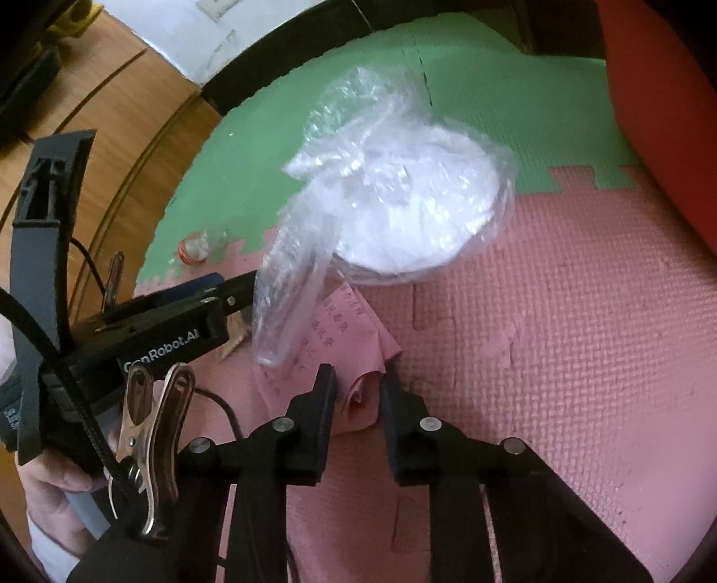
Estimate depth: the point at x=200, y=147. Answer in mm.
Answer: 549
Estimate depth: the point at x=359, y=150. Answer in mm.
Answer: 131
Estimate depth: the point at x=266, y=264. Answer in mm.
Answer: 138
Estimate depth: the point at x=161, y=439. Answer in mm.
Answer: 54
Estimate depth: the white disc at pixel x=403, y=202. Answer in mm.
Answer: 135
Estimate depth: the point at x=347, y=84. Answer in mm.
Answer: 155
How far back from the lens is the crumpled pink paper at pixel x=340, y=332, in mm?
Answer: 137
